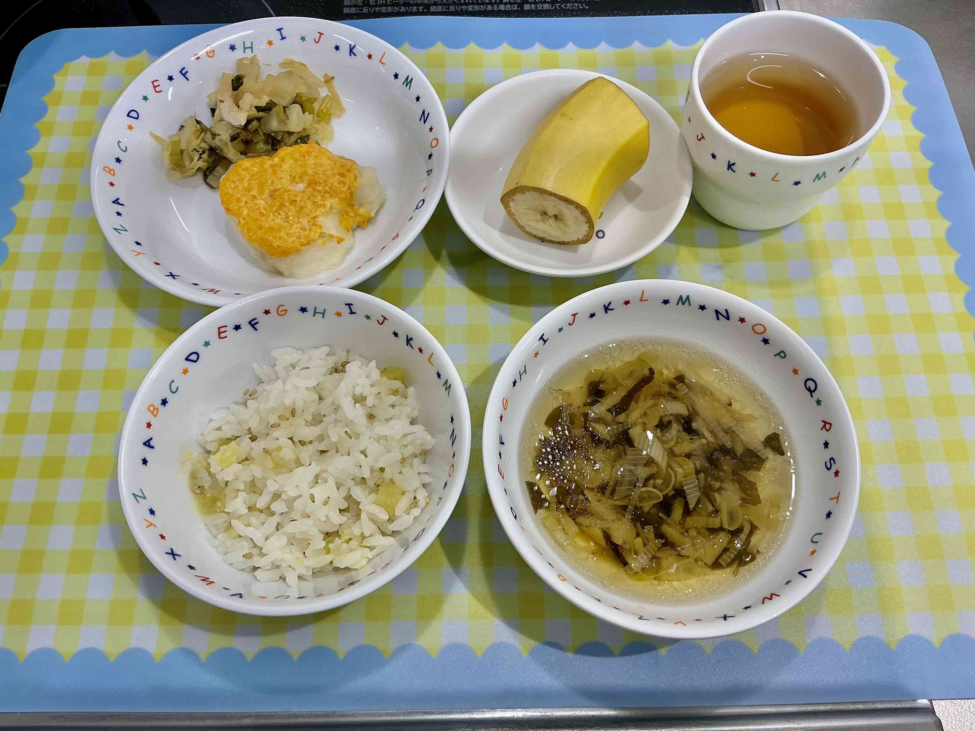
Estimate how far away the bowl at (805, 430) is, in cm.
28.6
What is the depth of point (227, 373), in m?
0.267
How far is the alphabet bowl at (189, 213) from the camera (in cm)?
34.4
